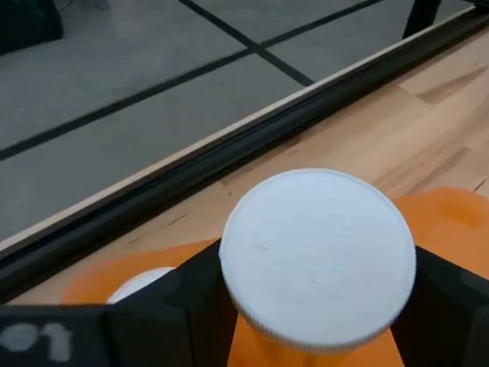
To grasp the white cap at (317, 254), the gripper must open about 44 mm.
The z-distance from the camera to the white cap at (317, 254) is 75 mm.
